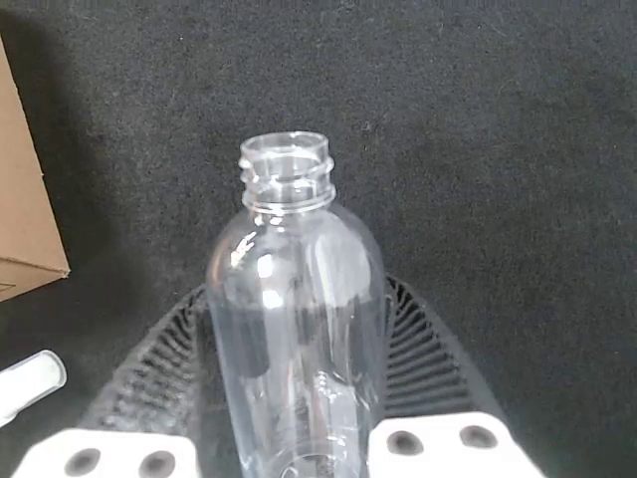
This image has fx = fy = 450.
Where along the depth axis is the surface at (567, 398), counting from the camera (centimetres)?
19 centimetres from the camera.
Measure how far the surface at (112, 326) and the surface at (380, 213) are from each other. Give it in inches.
Just about 5 inches.
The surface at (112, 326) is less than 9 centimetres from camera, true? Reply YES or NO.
NO.
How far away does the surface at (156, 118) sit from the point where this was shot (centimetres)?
Looks like 22 centimetres.
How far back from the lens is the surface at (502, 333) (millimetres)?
I'd estimate 197 millimetres.
